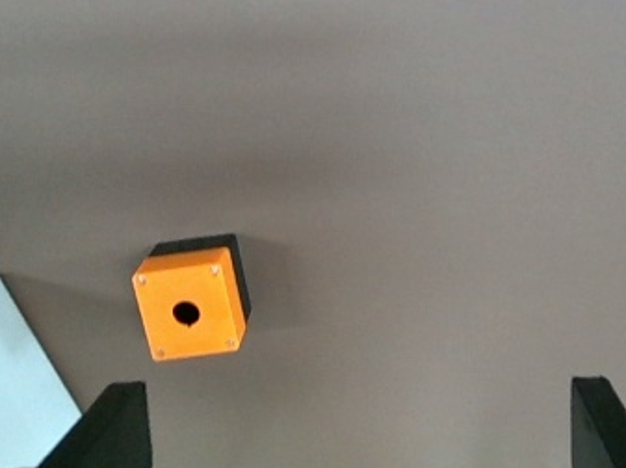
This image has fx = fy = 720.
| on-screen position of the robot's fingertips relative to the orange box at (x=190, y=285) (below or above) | below |
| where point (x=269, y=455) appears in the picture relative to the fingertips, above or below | below |
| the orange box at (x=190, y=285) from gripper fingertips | 44cm |
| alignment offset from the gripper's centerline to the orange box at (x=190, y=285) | left: 16cm, down: 11cm |
